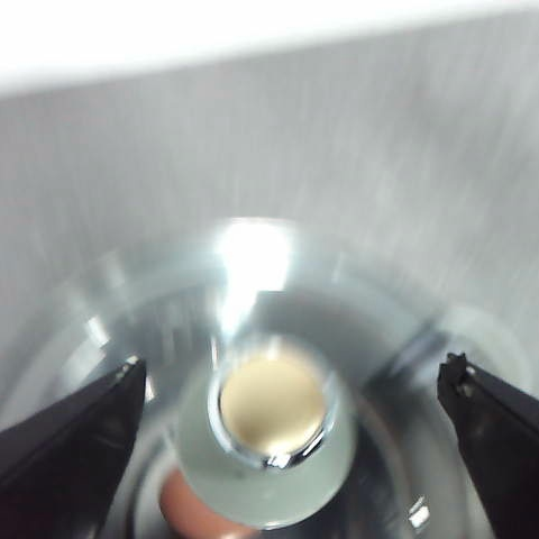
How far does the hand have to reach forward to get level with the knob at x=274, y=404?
3.9 cm.

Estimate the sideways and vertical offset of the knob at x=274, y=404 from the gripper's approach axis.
Left: 0.7 cm / down: 3.7 cm.

